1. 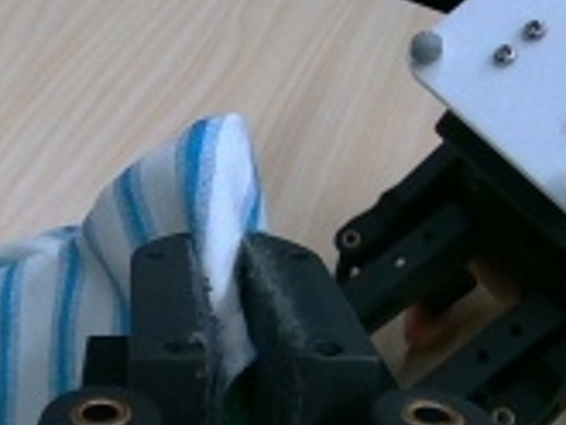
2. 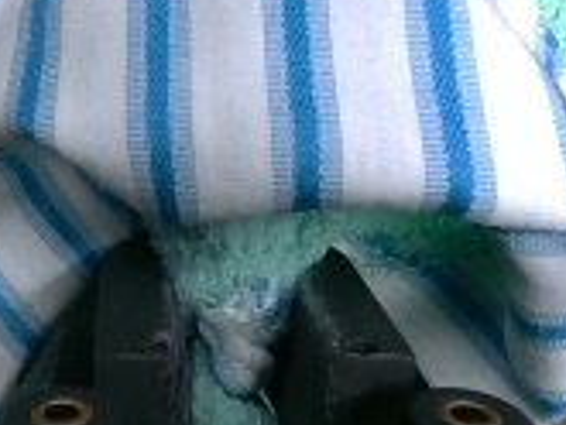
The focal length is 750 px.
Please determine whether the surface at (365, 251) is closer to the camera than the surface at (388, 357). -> no
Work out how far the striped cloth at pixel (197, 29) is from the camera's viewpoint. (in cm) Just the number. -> 7.6
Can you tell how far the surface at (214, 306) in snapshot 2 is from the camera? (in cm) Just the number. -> 9.1
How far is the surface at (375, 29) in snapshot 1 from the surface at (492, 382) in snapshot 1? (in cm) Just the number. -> 25.8
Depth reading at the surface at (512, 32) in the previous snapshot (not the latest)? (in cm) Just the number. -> 15.6
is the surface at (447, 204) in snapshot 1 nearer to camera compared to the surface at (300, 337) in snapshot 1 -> no
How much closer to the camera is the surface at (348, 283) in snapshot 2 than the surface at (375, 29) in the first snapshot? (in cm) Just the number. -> 31.9
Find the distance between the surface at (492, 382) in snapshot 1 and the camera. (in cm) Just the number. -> 19.2
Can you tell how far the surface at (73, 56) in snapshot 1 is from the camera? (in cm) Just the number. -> 33.9
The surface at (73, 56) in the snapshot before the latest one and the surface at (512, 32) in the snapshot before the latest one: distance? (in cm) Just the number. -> 23.4
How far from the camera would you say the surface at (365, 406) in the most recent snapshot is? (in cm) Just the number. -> 7.8
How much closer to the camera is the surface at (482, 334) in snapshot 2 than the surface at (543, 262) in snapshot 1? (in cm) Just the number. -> 9.4
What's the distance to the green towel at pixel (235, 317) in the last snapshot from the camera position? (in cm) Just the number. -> 9.1
